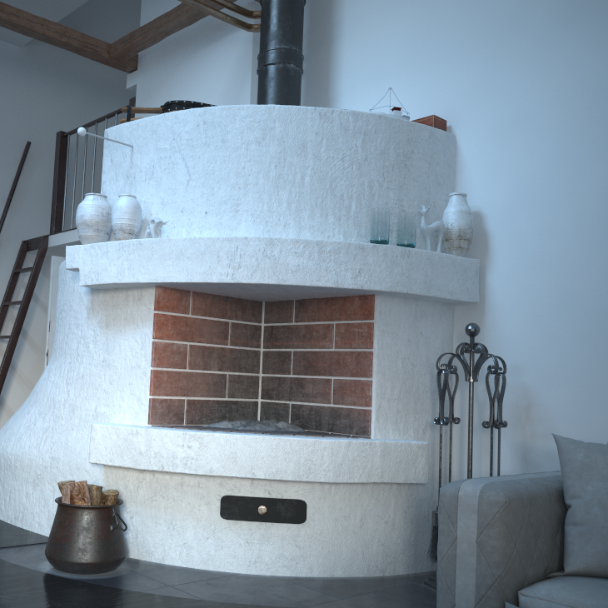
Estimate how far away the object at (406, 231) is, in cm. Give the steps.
Opposite edges: (407, 211), (405, 247)
Physical span ≈ 17.8 cm
Apparent span = √((407 - 405)² + (247 - 211)²) = 36 px
Focal length ≈ 740 px
Depth = focal length · physical span / apparent span = 740 · 17.8 / 36 = 365.9 cm
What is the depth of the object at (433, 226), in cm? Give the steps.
Opposite edges: (429, 204), (436, 251)
Physical span ≈ 24.5 cm
Apparent span = √((436 - 429)² + (251 - 204)²) = 48 px
Depth = focal length · physical span / apparent span = 740 · 24.5 / 48 = 377.7 cm
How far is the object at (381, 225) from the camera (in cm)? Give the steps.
Opposite edges: (380, 207), (379, 244)
Physical span ≈ 18.2 cm
Apparent span = √((380 - 379)² + (244 - 207)²) = 37 px
Depth = focal length · physical span / apparent span = 740 · 18.2 / 37 = 364.0 cm
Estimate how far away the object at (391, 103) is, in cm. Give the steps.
Opposite edges: (382, 95), (409, 120)
Physical span ≈ 19.7 cm
Apparent span = √((409 - 382)² + (120 - 95)²) = 37 px
Depth = focal length · physical span / apparent span = 740 · 19.7 / 37 = 394.0 cm
